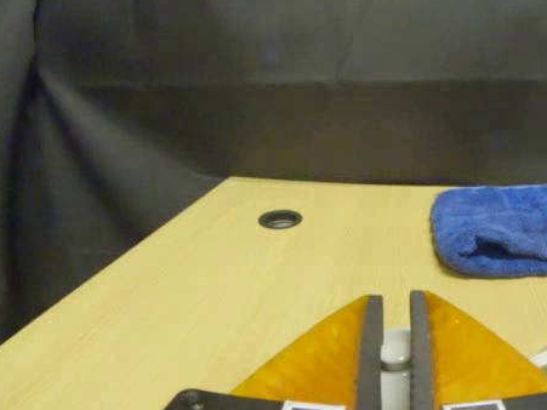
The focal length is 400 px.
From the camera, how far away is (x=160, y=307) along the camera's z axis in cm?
34.9

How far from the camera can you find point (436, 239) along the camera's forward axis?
1.358ft

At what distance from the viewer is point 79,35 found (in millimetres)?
596

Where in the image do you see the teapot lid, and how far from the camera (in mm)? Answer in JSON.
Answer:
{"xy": [395, 369], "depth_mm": 100}

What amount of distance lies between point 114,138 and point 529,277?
0.706 metres

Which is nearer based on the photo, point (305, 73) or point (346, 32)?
point (346, 32)

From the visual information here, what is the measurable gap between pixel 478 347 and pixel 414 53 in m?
0.520

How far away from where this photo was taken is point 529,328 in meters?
0.262

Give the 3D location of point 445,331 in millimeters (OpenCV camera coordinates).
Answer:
(51, 49, 111)

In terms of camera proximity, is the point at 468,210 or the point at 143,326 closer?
the point at 143,326

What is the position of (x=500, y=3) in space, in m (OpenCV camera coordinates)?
(0.319, -0.333, 0.420)

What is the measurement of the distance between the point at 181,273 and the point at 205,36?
1.343 ft

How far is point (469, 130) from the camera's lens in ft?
1.740

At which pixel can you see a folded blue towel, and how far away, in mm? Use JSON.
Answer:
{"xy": [543, 221], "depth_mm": 363}

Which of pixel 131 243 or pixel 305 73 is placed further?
pixel 131 243

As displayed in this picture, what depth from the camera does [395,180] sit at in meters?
0.615

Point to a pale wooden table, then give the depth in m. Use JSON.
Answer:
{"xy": [198, 290], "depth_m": 0.377}

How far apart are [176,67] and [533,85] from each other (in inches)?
22.82

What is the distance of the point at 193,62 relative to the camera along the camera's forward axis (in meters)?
0.591

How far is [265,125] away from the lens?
24.58 inches
